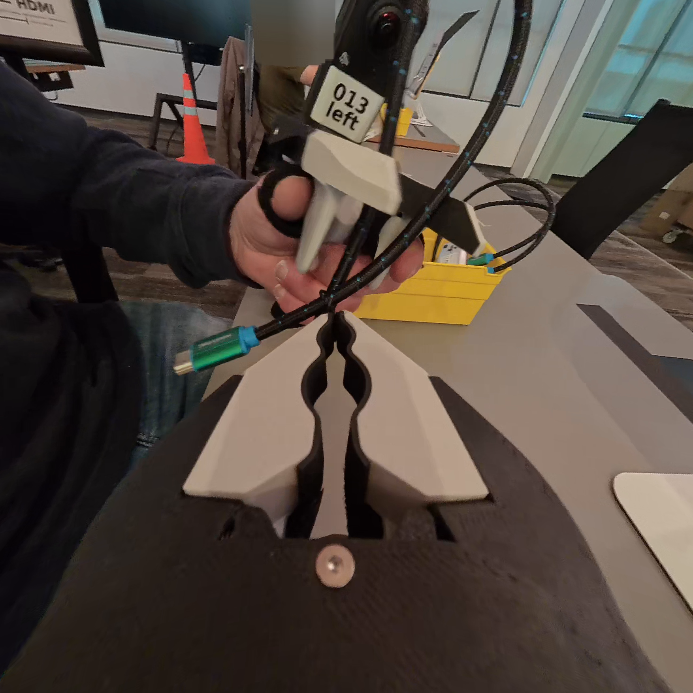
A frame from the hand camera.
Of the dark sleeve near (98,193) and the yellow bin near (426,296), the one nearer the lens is the dark sleeve.
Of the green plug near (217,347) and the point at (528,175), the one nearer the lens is the green plug near (217,347).
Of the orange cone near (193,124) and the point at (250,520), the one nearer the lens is the point at (250,520).
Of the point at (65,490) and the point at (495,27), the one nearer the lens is the point at (65,490).
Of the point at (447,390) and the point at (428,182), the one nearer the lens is the point at (447,390).
